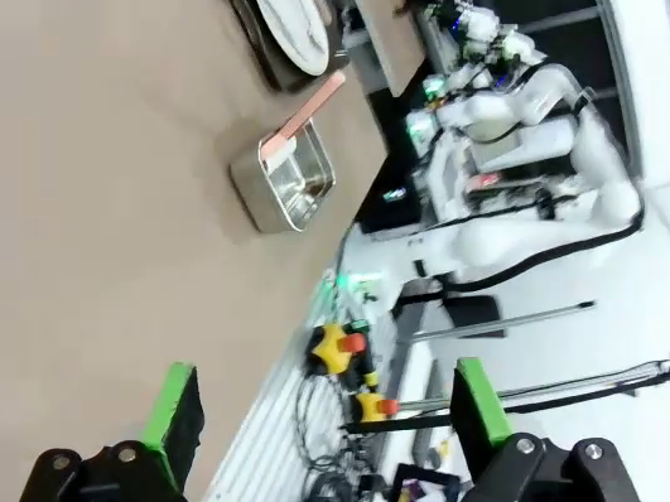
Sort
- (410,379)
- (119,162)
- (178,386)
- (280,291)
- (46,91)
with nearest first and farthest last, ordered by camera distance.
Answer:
1. (178,386)
2. (46,91)
3. (119,162)
4. (280,291)
5. (410,379)

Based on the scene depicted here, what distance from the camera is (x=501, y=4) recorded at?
136.85 inches

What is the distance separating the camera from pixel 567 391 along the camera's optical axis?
0.76 m

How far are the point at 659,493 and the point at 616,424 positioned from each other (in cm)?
50.8

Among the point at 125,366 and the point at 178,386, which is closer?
the point at 178,386

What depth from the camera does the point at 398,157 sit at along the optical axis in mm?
2072

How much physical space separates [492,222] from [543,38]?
11.407ft

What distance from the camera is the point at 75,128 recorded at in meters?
0.35

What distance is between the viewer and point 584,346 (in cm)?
262.1

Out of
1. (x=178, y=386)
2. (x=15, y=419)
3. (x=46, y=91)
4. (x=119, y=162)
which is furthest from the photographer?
(x=119, y=162)

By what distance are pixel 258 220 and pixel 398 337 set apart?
0.93m

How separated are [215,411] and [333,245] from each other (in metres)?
0.40

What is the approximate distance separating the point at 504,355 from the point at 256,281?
2728mm

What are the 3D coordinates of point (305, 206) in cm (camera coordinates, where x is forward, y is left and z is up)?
(64.6, 4.1, 6.3)

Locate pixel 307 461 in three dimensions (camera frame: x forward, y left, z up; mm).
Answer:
(815, 51, -402)

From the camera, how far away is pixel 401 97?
202.4cm

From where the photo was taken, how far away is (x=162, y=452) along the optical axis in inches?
3.95

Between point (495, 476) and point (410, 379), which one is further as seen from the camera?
point (410, 379)

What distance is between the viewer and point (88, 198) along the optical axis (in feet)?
1.18

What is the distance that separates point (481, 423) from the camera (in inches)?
4.49

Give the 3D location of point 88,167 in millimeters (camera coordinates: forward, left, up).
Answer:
(364, 219, 75)

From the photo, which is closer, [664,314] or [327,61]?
[327,61]

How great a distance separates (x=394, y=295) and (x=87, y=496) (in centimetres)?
107.5
